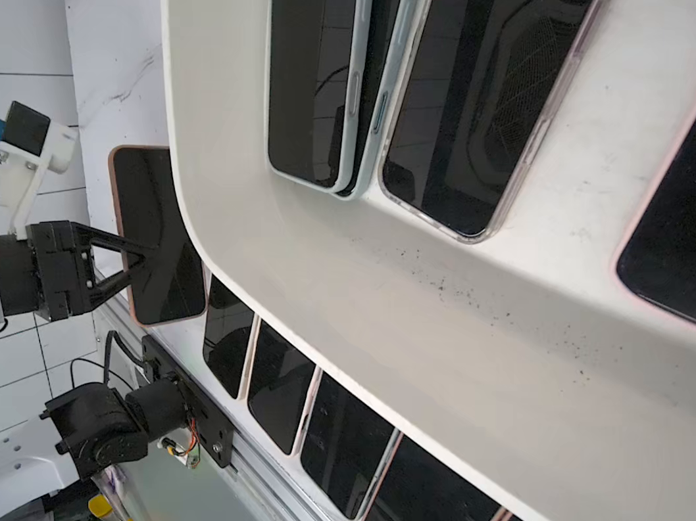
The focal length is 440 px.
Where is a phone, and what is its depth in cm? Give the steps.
Location: (167, 278)
Endpoints: (144, 147), (171, 321)
Size in pixels = sqrt((171 - 144)^2 + (321 - 147)^2) = 176 px
True size ≈ 14.6 cm
Distance from the camera = focal length * true size / size in pixels = 440 * 14.6 / 176 = 36.5 cm
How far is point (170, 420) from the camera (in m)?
0.529
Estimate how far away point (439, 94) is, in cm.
22.0
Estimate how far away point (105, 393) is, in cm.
49.2
